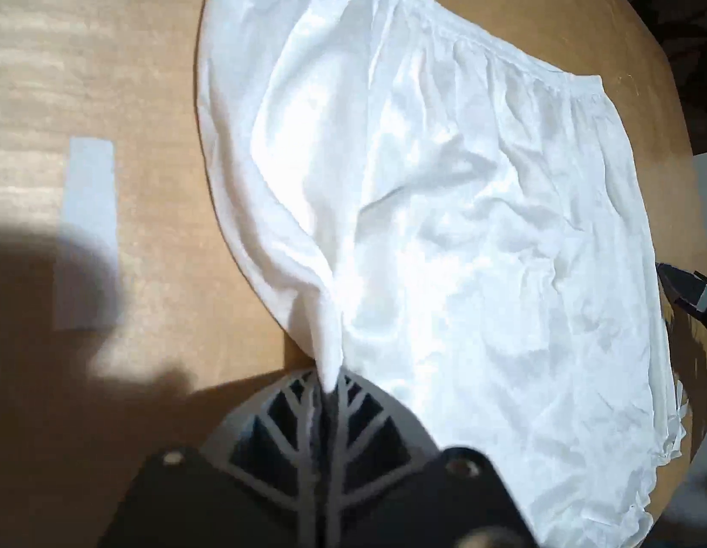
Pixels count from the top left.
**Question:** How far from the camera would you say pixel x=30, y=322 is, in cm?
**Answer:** 7.9

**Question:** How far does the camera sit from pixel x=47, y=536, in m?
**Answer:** 0.075

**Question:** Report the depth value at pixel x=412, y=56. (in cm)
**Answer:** 16.3

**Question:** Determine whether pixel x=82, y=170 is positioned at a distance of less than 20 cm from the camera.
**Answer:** Yes.

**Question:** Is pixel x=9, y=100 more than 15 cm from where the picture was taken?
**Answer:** No.

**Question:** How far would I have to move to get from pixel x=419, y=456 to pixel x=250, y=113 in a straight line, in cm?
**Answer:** 9.6

